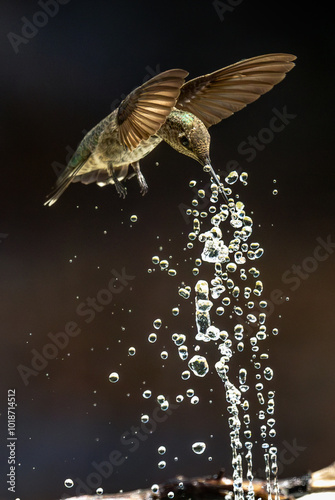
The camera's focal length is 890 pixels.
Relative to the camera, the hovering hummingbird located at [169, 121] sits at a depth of 0.340 meters.
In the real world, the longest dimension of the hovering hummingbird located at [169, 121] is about 0.114 meters.
